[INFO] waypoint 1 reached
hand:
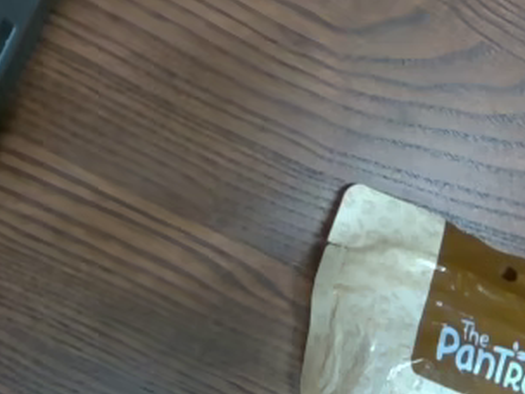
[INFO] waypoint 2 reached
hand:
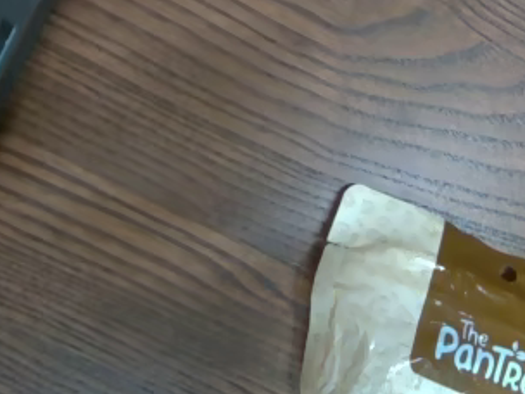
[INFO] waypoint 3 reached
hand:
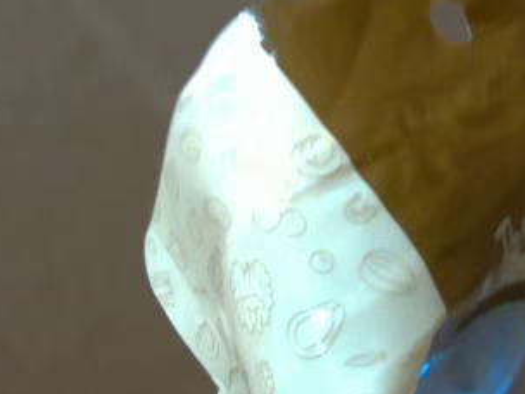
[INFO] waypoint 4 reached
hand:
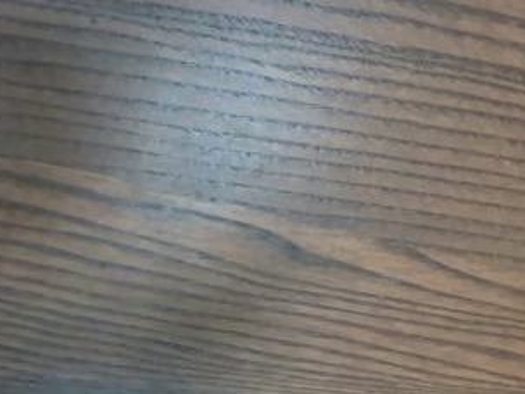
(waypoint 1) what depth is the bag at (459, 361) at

202 mm

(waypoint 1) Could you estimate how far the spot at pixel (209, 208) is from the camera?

235 mm

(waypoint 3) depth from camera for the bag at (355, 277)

77 mm

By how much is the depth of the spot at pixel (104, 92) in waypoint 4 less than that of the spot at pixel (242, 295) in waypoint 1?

37 mm

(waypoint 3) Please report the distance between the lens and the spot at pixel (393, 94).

84 mm

